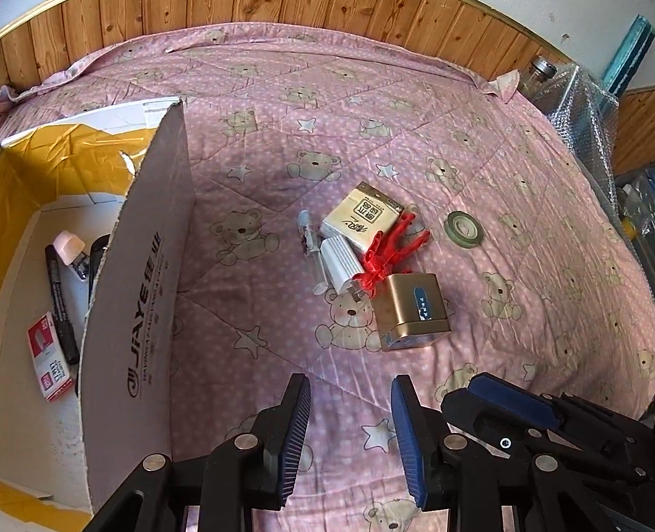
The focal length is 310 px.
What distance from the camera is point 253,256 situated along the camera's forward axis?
27.7 cm

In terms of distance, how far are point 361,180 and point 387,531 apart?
352mm

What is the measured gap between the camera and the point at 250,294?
0.845 ft

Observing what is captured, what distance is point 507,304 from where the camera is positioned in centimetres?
30.7

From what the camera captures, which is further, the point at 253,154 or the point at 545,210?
the point at 545,210

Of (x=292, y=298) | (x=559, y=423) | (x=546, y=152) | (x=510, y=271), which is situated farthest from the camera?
(x=546, y=152)

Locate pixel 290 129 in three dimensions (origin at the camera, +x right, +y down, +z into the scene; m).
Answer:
(-0.050, -0.180, 0.380)

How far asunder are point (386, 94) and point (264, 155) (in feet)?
0.935

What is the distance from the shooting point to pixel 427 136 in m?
0.436

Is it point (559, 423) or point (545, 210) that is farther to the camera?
point (545, 210)

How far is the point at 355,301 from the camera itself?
27.0 cm

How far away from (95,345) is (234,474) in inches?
3.67

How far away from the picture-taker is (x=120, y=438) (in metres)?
0.110

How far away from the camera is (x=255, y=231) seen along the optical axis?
0.954ft

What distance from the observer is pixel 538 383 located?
257 millimetres

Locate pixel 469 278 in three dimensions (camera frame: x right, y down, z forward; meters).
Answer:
(0.154, 0.011, 0.312)

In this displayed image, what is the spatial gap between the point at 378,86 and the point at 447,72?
264 mm

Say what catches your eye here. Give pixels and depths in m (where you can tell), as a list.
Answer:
- red-and-white packet [49,360]
- pink quilt [526,173]: 0.471 m
- black marker [60,309]
